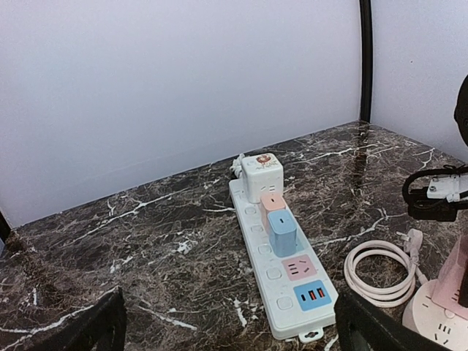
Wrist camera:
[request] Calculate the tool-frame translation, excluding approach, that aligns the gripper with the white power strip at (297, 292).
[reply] right by 72 millimeters, down by 126 millimeters
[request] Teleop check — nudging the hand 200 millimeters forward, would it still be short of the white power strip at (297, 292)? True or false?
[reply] false
